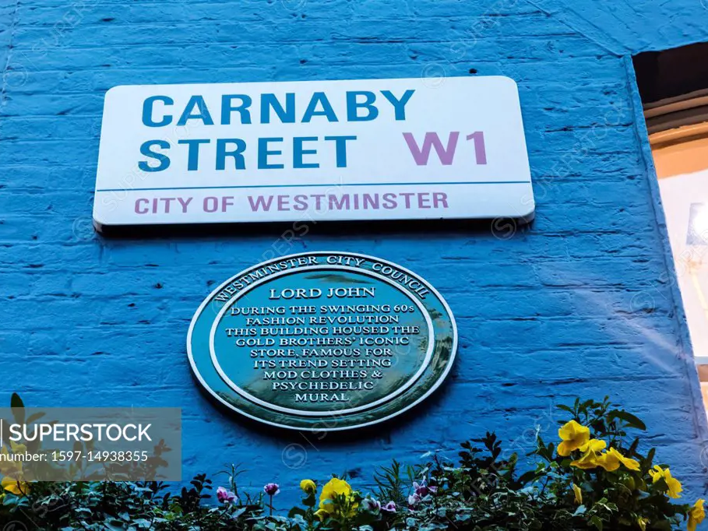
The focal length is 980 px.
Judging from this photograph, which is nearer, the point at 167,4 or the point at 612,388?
the point at 612,388

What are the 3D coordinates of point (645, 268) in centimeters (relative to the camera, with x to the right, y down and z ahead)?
(124, 1, 416)

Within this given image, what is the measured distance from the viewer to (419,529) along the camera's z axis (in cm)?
293

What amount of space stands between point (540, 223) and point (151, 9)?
2287 millimetres

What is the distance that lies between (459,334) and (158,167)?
154cm

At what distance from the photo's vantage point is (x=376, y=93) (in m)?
4.64

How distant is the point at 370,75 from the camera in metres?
4.77

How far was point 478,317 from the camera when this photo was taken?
13.2 feet

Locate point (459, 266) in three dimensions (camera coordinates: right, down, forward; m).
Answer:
(0.45, 0.00, 4.17)

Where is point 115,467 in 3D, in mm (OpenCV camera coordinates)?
(-796, 675, 3274)

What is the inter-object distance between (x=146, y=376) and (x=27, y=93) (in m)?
1.71

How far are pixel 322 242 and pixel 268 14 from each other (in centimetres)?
143

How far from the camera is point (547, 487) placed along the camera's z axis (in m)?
3.08

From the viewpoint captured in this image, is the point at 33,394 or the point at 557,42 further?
the point at 557,42

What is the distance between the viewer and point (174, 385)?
3.85 metres

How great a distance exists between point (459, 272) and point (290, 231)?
755mm

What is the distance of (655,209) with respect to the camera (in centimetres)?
431

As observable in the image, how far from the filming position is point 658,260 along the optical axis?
4.18m

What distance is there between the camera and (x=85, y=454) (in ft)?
10.5

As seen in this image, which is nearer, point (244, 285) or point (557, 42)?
point (244, 285)

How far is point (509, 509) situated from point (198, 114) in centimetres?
247
